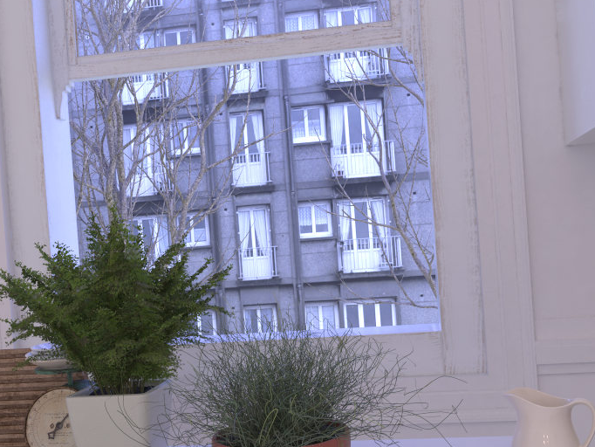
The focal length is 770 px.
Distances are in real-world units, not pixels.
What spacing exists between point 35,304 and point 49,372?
23cm

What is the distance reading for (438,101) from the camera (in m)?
1.94

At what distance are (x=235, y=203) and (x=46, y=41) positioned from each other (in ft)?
10.7

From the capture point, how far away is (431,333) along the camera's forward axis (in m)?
1.93

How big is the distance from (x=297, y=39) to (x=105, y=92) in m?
1.94

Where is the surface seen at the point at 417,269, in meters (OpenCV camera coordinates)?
(0.81, 0.31, 5.20)

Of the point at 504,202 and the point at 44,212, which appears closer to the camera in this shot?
the point at 504,202

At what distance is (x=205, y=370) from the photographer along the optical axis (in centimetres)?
201

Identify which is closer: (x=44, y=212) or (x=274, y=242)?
(x=44, y=212)

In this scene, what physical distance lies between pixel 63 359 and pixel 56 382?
199 mm

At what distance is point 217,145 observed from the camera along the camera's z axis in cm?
542

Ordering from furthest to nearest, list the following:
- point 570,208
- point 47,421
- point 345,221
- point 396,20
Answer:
point 345,221 → point 396,20 → point 570,208 → point 47,421

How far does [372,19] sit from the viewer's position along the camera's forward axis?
2078mm

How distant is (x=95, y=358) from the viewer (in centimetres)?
138

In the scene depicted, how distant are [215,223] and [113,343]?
13.2 feet

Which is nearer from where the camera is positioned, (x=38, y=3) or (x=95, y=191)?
(x=38, y=3)

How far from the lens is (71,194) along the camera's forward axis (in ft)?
7.36

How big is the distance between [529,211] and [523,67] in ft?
1.13

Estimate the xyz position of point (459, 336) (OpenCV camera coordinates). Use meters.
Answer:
(0.40, 0.28, 1.92)

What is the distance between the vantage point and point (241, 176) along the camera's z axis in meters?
5.39

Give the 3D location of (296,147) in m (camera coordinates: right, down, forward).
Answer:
(-0.01, -0.52, 5.34)

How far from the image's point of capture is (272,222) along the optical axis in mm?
5349

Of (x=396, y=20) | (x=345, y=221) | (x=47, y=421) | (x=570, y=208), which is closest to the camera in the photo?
(x=47, y=421)
